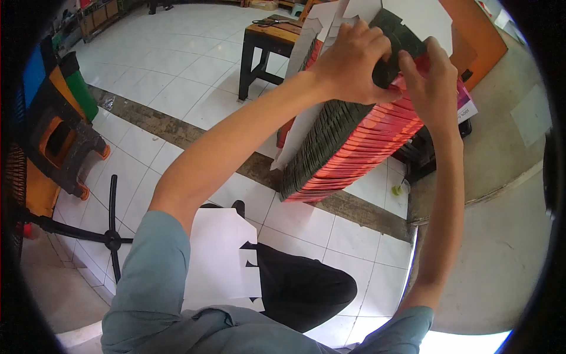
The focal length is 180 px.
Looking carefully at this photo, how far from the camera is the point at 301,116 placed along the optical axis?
41.2cm

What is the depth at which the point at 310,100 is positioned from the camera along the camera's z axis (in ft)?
0.67

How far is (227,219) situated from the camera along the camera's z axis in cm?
49.5

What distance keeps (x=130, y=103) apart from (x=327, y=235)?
1362 mm

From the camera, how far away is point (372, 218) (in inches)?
33.33

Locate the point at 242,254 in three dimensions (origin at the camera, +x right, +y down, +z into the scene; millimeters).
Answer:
(-117, 233, 482)

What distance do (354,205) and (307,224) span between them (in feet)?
0.91

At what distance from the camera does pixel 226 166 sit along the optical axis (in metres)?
0.22

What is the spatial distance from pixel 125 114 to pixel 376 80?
123.1 cm

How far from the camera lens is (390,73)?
0.18 metres

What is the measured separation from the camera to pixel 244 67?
750mm

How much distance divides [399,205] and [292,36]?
3.450 feet

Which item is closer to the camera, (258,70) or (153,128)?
(153,128)

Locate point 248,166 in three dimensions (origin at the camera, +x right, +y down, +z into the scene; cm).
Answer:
(-15.1, -3.5, 78.3)

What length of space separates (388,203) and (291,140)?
29.97 inches

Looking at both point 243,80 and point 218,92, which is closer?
point 243,80

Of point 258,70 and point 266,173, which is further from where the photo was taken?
point 258,70

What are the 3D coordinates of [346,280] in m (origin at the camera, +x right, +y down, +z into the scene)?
(0.212, 0.352, 0.499)

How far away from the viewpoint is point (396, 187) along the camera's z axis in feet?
2.96

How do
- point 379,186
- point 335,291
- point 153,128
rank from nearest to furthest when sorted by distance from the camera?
point 335,291
point 153,128
point 379,186

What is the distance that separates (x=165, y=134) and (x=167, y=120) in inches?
3.31

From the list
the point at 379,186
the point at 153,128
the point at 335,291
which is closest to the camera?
the point at 335,291

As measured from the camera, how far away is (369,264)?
0.75 meters
